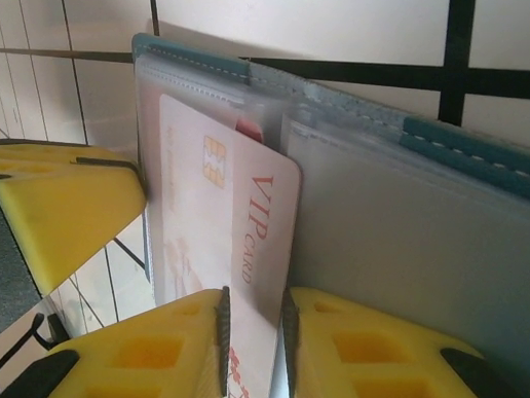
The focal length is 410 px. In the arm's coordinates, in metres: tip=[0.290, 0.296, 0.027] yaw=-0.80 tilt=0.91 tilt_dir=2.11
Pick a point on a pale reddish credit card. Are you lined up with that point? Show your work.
Pale reddish credit card: pixel (229, 218)
Spot straight below the gripper: (279, 298)
Gap right in the picture ≈ -0.020 m
Gap up in the picture ≈ 0.014 m
Picture right, in the arm's axes = (cos(yaw), sin(yaw)) = (cos(-0.80), sin(-0.80)) = (0.697, -0.717)
Picture up, in the arm's axes = (-sin(yaw), cos(yaw)) = (0.717, 0.697)
Move = gap right × picture right + gap up × picture up = -0.020 × (0.697, -0.717) + 0.014 × (0.717, 0.697) = (-0.004, 0.024) m
Goal = tip + move = (0.290, 0.296) + (-0.004, 0.024) = (0.286, 0.320) m
Distance to move = √((-0.004)² + 0.024²) = 0.024 m
Lined up (within 0.02 m)? 0.024 ≥ 0.02, so no
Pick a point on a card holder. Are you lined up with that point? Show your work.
Card holder: pixel (434, 248)
Spot straight below the gripper: (279, 298)
Gap right in the picture ≈ 0.033 m
Gap up in the picture ≈ 0.025 m
Picture right, in the arm's axes = (cos(yaw), sin(yaw)) = (cos(-0.80), sin(-0.80)) = (0.697, -0.717)
Picture up, in the arm's axes = (-sin(yaw), cos(yaw)) = (0.717, 0.697)
Move = gap right × picture right + gap up × picture up = 0.033 × (0.697, -0.717) + 0.025 × (0.717, 0.697) = (0.041, -0.006) m
Goal = tip + move = (0.290, 0.296) + (0.041, -0.006) = (0.331, 0.290) m
Distance to move = √(0.041² + (-0.006)²) = 0.041 m
Lined up (within 0.02 m)? 0.041 ≥ 0.02, so no
